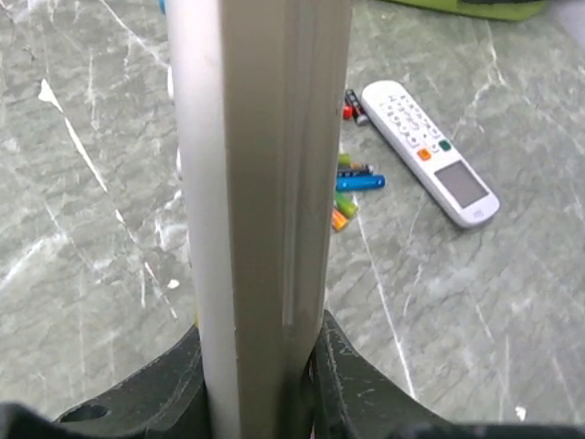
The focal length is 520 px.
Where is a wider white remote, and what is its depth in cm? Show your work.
Position in the image: (400, 120)
Endpoints: (370, 85), (484, 221)
Apparent size = sqrt((484 - 370)**2 + (221 - 85)**2) = 177 px
Physical size ~ 14.6 cm
Depth = focal length * physical size / apparent size = 520 * 14.6 / 177 = 42.9 cm
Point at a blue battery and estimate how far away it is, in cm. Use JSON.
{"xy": [368, 182], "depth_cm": 39.6}
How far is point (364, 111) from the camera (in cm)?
43.5
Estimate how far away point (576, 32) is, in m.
0.66
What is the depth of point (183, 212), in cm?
34.1
